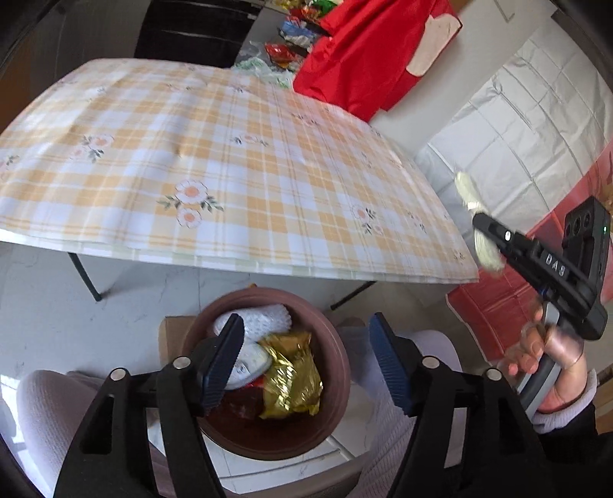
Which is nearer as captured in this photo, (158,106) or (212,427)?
(212,427)

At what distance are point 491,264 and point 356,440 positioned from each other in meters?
0.693

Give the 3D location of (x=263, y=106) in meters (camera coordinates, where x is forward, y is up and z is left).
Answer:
(0.435, 0.322, 0.090)

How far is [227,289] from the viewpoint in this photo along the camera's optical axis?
2.350 feet

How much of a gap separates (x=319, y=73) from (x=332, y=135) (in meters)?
0.327

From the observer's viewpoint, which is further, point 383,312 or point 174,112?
point 383,312

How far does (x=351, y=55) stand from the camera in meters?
0.482

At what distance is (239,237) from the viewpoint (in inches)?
9.58

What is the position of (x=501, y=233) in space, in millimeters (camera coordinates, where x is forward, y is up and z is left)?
(153, 19, -173)

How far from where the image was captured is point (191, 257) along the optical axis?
0.208 metres

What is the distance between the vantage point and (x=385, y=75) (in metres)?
0.534

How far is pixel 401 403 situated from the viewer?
6.8 centimetres

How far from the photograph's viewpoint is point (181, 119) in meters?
0.293

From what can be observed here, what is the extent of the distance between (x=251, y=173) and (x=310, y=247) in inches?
5.15

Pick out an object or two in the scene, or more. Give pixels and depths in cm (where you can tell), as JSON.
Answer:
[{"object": "gold foil wrapper", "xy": [292, 377], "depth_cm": 30.2}, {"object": "red cloth", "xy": [364, 57], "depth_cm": 49.0}, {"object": "brown round bin", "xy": [341, 367], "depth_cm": 34.7}, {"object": "white foam net", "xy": [267, 321]}]

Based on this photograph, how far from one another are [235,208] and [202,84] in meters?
0.375

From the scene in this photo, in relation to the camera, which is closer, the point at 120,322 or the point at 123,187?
the point at 123,187

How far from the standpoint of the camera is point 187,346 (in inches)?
9.89
